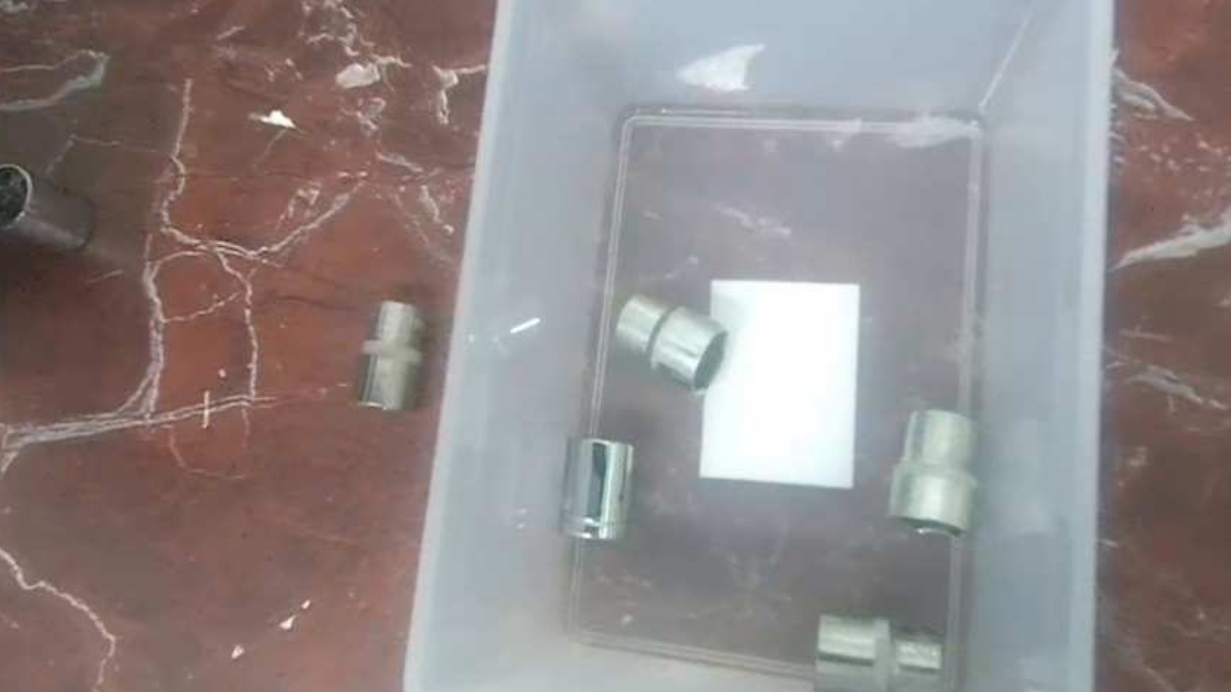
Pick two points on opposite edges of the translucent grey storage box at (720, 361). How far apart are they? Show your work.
Actual span ≈ 11.0 cm
Edges: (447, 354), (1099, 373)
Apparent span = √((1099 − 447)² + (373 − 354)²) = 652 px
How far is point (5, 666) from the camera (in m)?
0.271
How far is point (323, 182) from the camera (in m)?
0.278
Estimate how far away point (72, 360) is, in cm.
28.5
